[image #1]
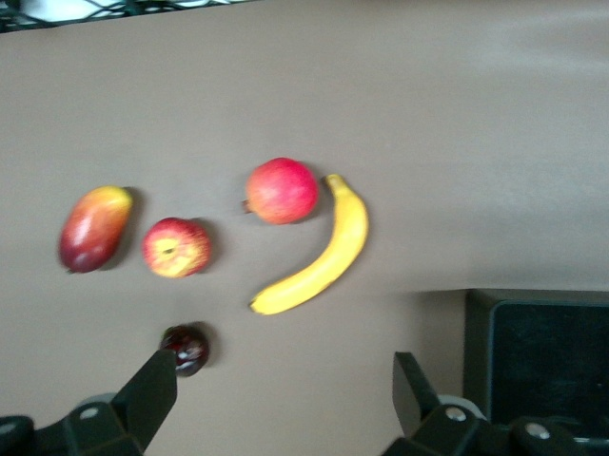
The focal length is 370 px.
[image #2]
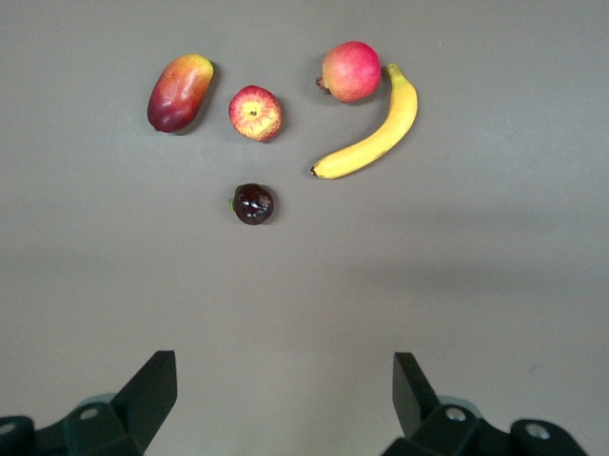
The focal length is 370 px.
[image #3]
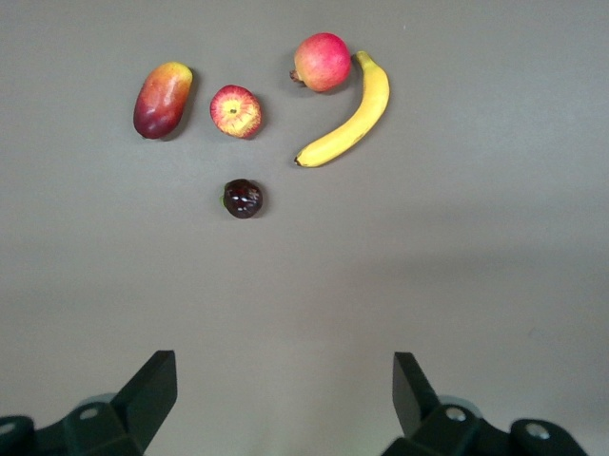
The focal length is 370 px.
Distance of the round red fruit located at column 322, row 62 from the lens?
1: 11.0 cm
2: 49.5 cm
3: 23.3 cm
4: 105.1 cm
2
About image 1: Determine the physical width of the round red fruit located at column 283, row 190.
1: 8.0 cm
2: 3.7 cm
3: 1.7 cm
1
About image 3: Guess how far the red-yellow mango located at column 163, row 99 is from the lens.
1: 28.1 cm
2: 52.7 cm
2
